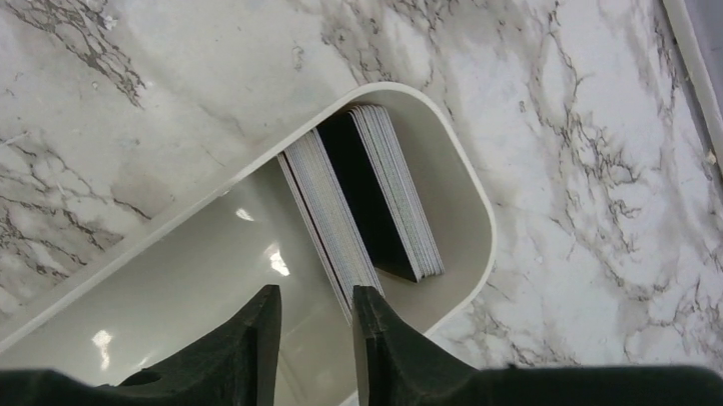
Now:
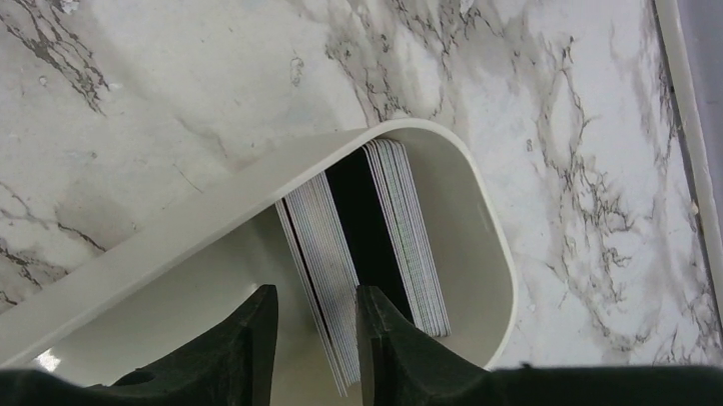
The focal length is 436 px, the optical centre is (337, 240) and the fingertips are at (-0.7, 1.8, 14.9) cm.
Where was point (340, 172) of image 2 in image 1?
[336, 139]
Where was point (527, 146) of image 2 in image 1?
[520, 107]
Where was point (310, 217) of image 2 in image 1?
[312, 179]
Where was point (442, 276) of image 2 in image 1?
[432, 222]
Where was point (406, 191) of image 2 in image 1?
[391, 150]
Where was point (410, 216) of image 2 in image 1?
[395, 168]
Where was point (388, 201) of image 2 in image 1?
[377, 160]
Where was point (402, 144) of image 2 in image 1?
[384, 108]
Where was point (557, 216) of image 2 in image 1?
[557, 171]
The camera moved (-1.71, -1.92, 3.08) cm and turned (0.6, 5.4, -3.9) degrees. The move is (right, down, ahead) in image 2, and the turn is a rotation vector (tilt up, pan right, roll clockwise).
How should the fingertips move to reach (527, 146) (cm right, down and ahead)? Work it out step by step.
In image 1: (520, 107)
Lens distortion: small
With the camera's turn undone = (520, 107) rotated by (-0.6, -5.4, 3.9) degrees = (481, 127)
Disparity in x = 481 - 527 = -46 px
Pixels from centre = 481 - 337 = 144 px
Depth = (focal length * move right - pixels from centre * move ahead) / disparity = (436 * (-1.71) - 144 * 3.08) / (-46) = (-745.56 - 443.52) / (-46) = -1189.08 / (-46) = 25.8 cm
Right of the camera = (x - centre x) * depth / focal length = (527 - 337) * 25.8 / 436 = 11.2 cm
Down from the camera = (y - centre y) * depth / focal length = (146 - 240) * 25.8 / 436 = -5.6 cm
Offset = (right, down, depth) - fingertips = (11.2, -5.6, 25.8) - (-0.7, 1.8, 14.9) = (11.9, -7.4, 10.9) cm
Between the fingers? no
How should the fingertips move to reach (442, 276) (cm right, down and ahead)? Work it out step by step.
In image 1: (432, 222)
Lens distortion: small
With the camera's turn undone = (432, 222) rotated by (-0.6, -5.4, 3.9) degrees = (391, 232)
Disparity in x = 391 - 442 = -51 px
Pixels from centre = 391 - 337 = 54 px
Depth = (focal length * move right - pixels from centre * move ahead) / disparity = (436 * (-1.71) - 54 * 3.08) / (-51) = (-745.56 - 166.32) / (-51) = -911.88 / (-51) = 17.9 cm
Right of the camera = (x - centre x) * depth / focal length = (442 - 337) * 17.9 / 436 = 4.3 cm
Down from the camera = (y - centre y) * depth / focal length = (276 - 240) * 17.9 / 436 = 1.5 cm
Offset = (right, down, depth) - fingertips = (4.3, 1.5, 17.9) - (-0.7, 1.8, 14.9) = (5.0, -0.3, 3.0) cm
Between the fingers? no
